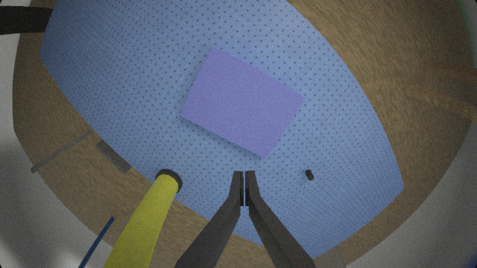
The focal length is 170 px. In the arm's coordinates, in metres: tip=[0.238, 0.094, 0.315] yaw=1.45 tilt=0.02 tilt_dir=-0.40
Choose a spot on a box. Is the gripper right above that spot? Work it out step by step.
Box: pixel (240, 103)
Going straight down, the gripper lands at: (243, 104)
Gap right in the image ≈ -0.006 m
Gap up in the image ≈ 0.003 m
Image right, in the arm's axes = (cos(yaw), sin(yaw)) = (cos(1.45), sin(1.45)) = (0.121, 0.993)
Image up, in the arm's axes = (-sin(yaw), cos(yaw)) = (-0.993, 0.121)
Move = gap right · image right + gap up · image up = -0.006 · (0.121, 0.993) + 0.003 · (-0.993, 0.121) = (-0.004, -0.006) m
Goal = tip + move = (0.238, 0.094) + (-0.004, -0.006) = (0.234, 0.088) m
Distance to move = √((-0.004)² + (-0.006)²) = 0.007 m
Lined up (within 0.02 m)? 0.007 < 0.02, so yes
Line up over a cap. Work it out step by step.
Cap: pixel (309, 175)
Going straight down, the gripper lands at: (243, 104)
Gap right in the image ≈ 0.187 m
Gap up in the image ≈ -0.202 m
Image right, in the arm's axes = (cos(yaw), sin(yaw)) = (cos(1.45), sin(1.45)) = (0.121, 0.993)
Image up, in the arm's axes = (-sin(yaw), cos(yaw)) = (-0.993, 0.121)
Move = gap right · image right + gap up · image up = 0.187 · (0.121, 0.993) + (-0.202) · (-0.993, 0.121) = (0.223, 0.161) m
Goal = tip + move = (0.238, 0.094) + (0.223, 0.161) = (0.461, 0.255) m
Distance to move = √(0.223² + 0.161²) = 0.275 m
Lined up before the move (within 0.02 m)? 0.275 ≥ 0.02, so no
